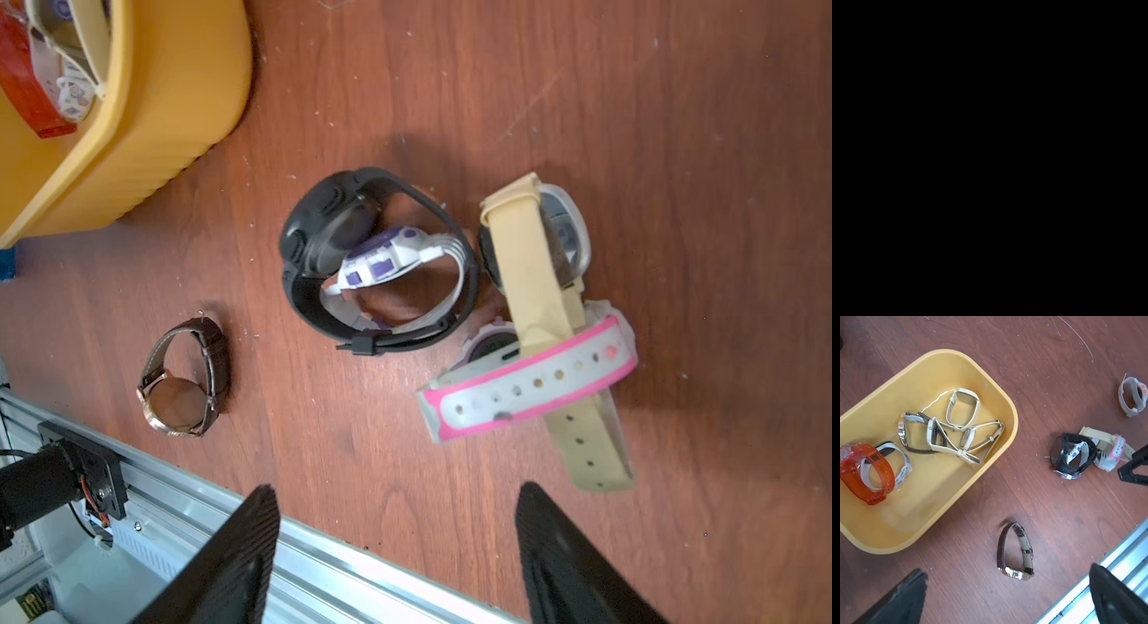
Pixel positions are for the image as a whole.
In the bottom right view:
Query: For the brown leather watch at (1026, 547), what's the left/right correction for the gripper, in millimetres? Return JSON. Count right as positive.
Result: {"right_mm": 23}
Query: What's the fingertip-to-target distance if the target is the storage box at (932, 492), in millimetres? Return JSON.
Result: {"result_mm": 208}
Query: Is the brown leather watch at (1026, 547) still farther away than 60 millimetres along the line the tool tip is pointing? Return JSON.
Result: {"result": true}
